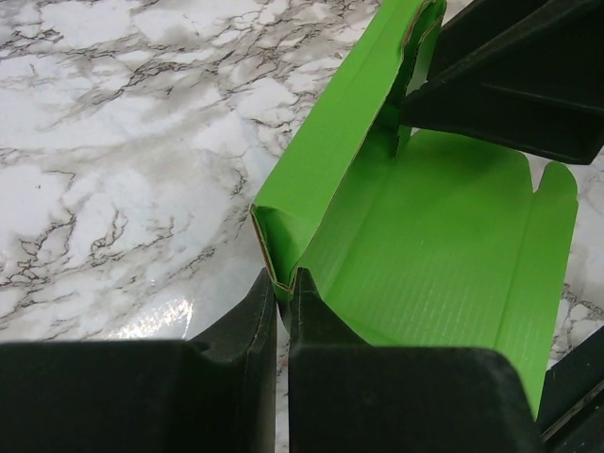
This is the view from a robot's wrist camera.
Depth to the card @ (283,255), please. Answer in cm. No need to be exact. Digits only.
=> 11
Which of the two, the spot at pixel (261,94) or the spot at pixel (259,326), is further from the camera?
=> spot at pixel (261,94)
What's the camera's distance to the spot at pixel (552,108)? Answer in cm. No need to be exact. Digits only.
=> 15
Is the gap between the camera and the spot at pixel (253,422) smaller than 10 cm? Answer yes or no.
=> Yes.
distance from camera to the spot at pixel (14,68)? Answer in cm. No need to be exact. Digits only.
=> 23
